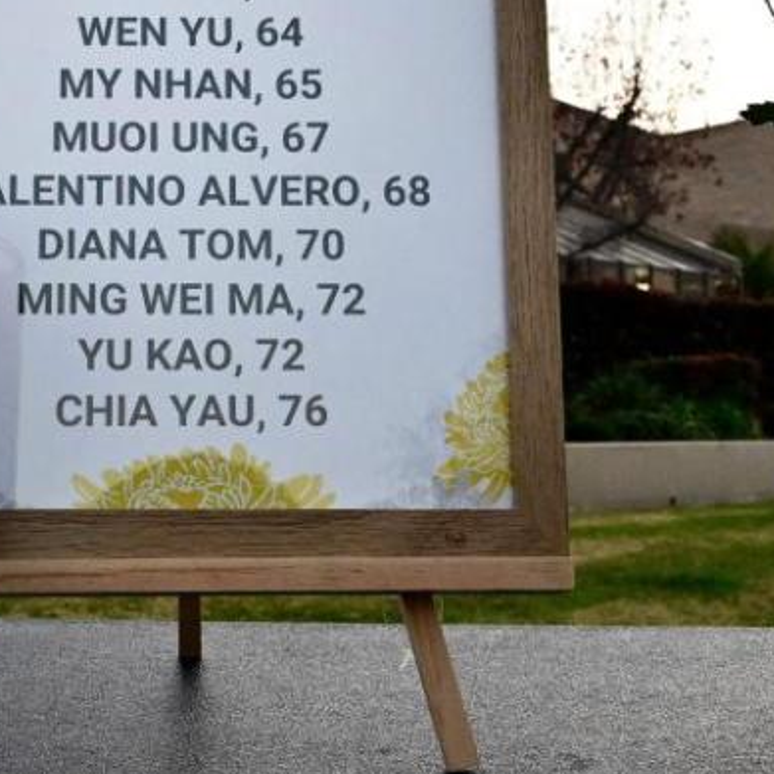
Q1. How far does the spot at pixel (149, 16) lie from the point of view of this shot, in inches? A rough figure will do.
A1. Around 23 in.

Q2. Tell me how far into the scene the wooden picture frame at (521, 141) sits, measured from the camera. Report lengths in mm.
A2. It's roughly 580 mm from the lens.

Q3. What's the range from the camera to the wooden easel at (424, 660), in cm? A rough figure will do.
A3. About 54 cm.

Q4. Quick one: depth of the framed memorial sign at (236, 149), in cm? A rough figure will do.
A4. Estimated at 58 cm.

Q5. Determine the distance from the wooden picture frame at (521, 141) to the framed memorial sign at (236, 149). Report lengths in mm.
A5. About 94 mm, straight-line.

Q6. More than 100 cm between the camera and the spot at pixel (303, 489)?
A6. no

